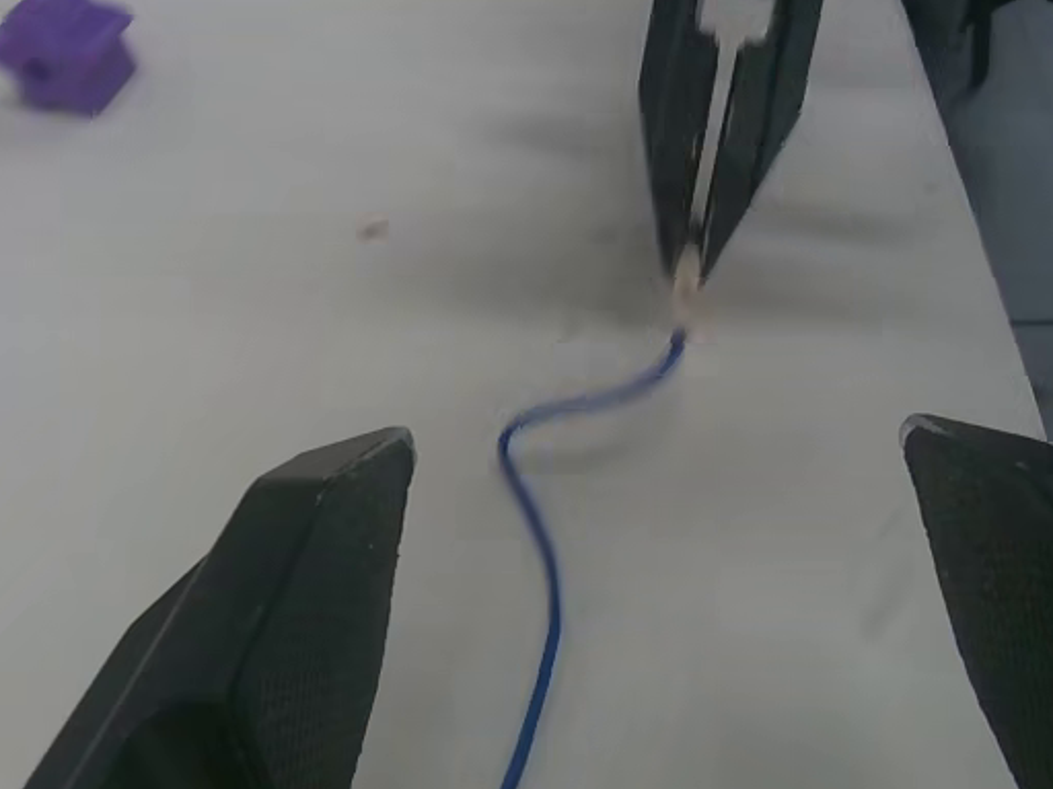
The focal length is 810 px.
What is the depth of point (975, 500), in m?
0.084
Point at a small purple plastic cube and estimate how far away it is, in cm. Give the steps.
Pixel: (58, 42)
Edge pixels: (23, 96), (108, 4)
Apparent size = sqrt((108 - 23)**2 + (96 - 4)**2) = 125 px
Real size ~ 4.1 cm
Distance from the camera = focal length * real size / apparent size = 810 * 4.1 / 125 = 26.6 cm
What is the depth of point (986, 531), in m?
0.082
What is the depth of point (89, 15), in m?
0.259
